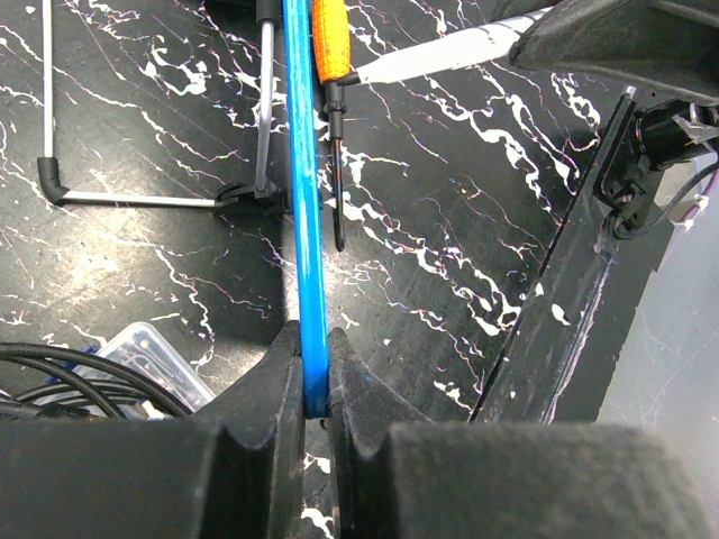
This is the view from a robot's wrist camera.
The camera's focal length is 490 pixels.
**Question:** Pick the farther one: point (692, 462) or point (367, 377).
**Answer:** Point (692, 462).

**Question:** how far is it point (256, 273) to point (656, 161)
**Answer:** 43.7 cm.

**Question:** Point (256, 273) vs point (244, 414): is the first one farther from the camera? True or false?
**Answer:** True.

**Question:** Tell me how far it is between point (244, 414) and point (302, 257).
**Answer:** 4.0 cm.

**Question:** Please verify whether the lens is less than 20 cm from point (302, 257). True or false?
**Answer:** True.

**Question:** Depth of point (656, 161) from the viewer?
**Answer:** 51.9 cm.

**Question:** From point (45, 176), how far is point (367, 377)?
**Answer:** 26.2 cm.

